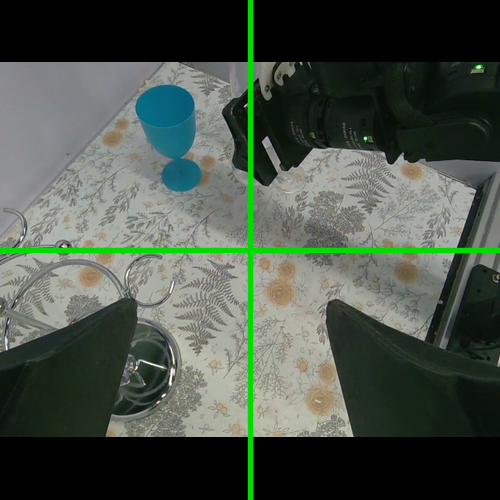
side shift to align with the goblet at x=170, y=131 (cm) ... left 9.0
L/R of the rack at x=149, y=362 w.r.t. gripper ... left
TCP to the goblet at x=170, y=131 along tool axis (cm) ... 35.2
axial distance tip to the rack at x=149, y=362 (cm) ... 10.9
